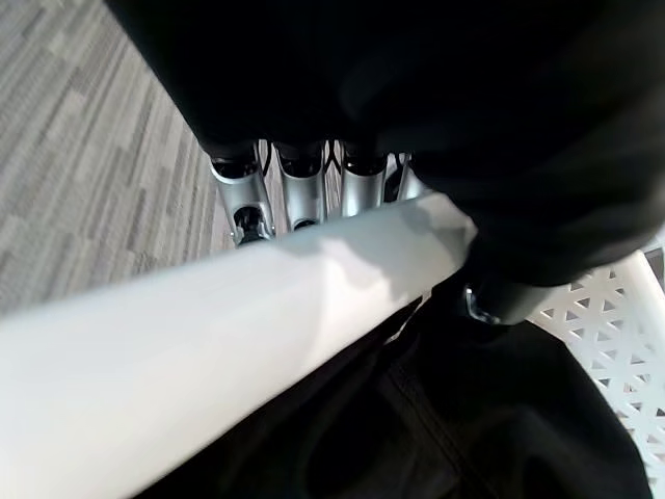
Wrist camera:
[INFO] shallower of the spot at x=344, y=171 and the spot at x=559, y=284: spot at x=559, y=284
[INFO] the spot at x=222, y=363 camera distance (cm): 6
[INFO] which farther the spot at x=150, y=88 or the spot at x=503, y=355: spot at x=150, y=88
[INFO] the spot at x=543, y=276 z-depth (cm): 8
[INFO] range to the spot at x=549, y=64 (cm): 4
